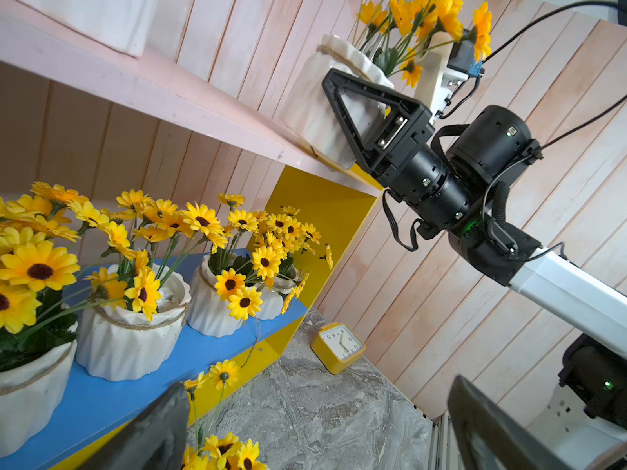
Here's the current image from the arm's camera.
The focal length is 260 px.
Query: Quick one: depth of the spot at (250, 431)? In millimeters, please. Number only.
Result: 428
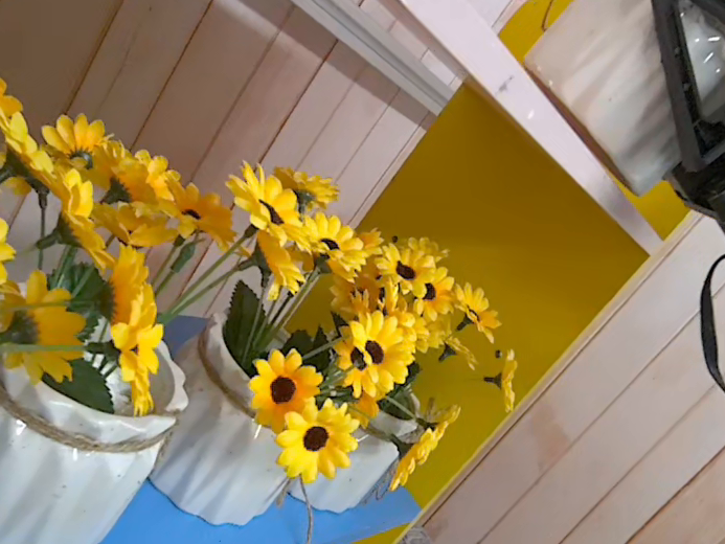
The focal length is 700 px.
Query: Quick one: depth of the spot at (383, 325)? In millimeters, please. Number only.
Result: 335
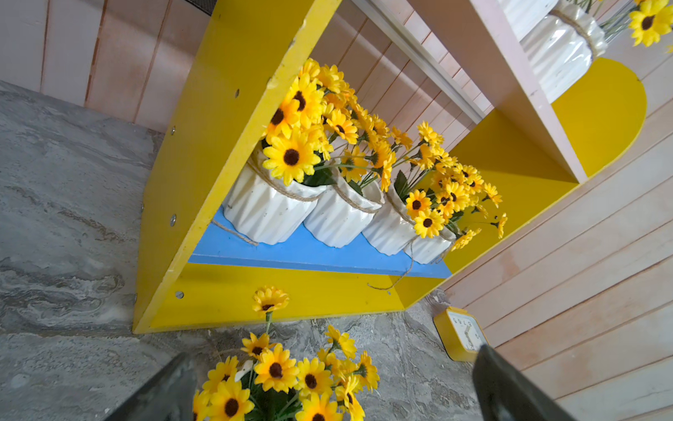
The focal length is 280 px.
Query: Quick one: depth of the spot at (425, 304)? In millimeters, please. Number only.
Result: 716
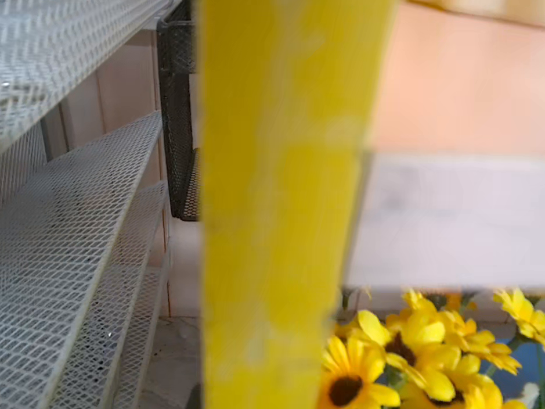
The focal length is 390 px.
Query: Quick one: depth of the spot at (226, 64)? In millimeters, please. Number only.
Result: 35
